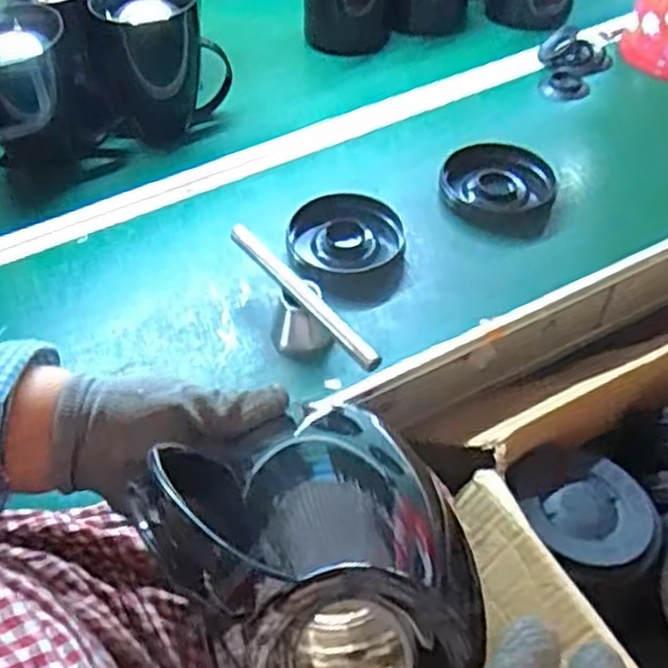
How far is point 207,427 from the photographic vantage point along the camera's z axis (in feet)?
1.323

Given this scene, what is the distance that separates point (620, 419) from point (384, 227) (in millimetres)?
305

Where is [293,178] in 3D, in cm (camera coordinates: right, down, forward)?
(-5.0, -18.8, 84.8)

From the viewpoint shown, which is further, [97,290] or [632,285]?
[632,285]

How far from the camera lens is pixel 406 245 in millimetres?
786

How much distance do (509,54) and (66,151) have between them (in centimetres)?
62.8

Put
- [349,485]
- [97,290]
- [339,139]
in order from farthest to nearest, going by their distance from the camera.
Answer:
[339,139]
[97,290]
[349,485]

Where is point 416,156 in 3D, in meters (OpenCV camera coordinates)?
(0.098, -0.224, 0.900)

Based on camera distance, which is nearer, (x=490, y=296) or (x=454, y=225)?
(x=490, y=296)

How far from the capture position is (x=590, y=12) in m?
1.135

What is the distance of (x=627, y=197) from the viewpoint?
870mm

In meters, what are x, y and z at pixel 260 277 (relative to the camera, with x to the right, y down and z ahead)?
(-0.078, -0.062, 0.741)

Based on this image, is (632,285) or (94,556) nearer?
(94,556)

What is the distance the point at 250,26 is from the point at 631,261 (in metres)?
0.761

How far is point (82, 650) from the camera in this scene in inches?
12.91

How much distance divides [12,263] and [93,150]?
0.212 m

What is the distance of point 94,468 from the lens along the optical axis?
1.330 feet

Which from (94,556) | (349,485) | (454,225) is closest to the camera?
(349,485)

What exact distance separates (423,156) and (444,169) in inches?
1.85

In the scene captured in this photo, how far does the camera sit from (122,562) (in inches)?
18.72

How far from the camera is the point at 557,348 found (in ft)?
2.948

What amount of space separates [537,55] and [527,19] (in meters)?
0.156

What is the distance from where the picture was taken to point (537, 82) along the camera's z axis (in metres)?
0.998
